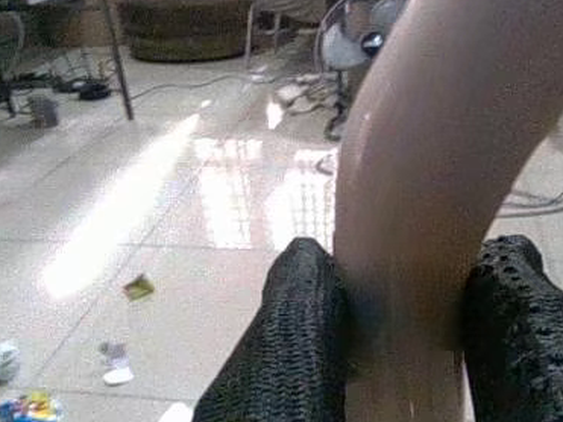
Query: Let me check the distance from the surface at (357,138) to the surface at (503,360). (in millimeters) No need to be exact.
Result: 33mm.
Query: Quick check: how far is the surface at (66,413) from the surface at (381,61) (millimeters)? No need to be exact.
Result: 1205mm.
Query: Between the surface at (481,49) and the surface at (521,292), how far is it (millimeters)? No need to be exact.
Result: 31mm.
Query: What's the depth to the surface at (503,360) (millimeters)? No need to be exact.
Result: 71mm.
